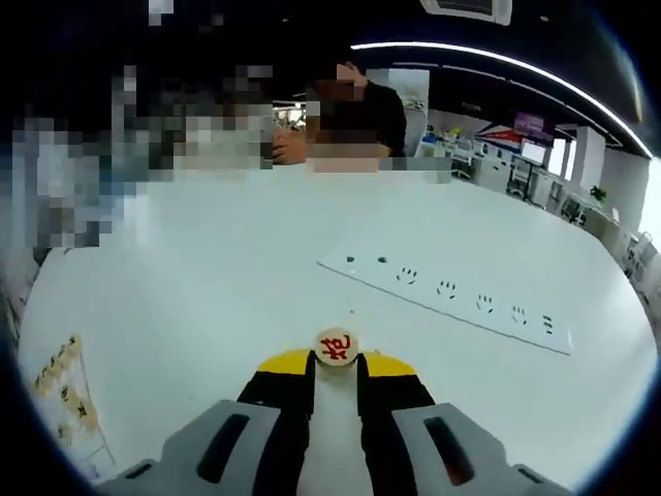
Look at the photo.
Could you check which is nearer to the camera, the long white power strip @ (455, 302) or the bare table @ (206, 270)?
The long white power strip

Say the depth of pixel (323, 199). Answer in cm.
Roughly 39.1 centimeters

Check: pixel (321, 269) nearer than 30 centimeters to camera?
Yes

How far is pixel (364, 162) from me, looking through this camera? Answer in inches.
Roughly 28.5 inches

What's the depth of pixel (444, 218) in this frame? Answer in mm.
Roughly 334 millimeters

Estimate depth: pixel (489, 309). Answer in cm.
Roughly 16.2 centimeters

